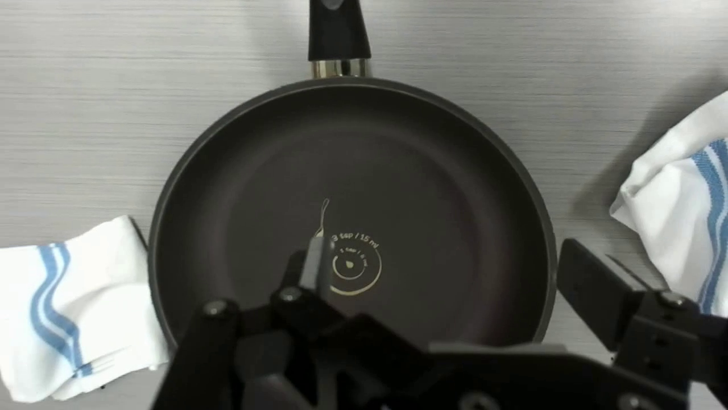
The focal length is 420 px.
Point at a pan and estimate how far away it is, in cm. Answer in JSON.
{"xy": [350, 160], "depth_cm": 35.6}
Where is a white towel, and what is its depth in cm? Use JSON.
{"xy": [82, 336], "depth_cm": 38.2}
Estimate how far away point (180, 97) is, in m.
0.353
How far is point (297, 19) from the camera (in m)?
0.333
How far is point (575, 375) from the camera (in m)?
0.090
